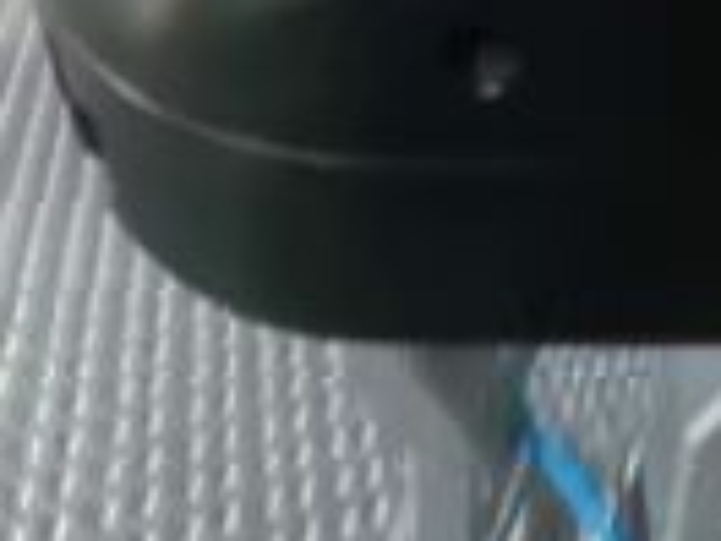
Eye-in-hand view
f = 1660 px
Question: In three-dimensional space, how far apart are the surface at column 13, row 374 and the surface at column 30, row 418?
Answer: Close to 23 millimeters.

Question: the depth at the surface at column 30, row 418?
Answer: That's 418 millimeters.

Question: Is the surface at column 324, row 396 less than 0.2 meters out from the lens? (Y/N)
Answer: N.

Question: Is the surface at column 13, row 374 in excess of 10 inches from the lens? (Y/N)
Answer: Y.

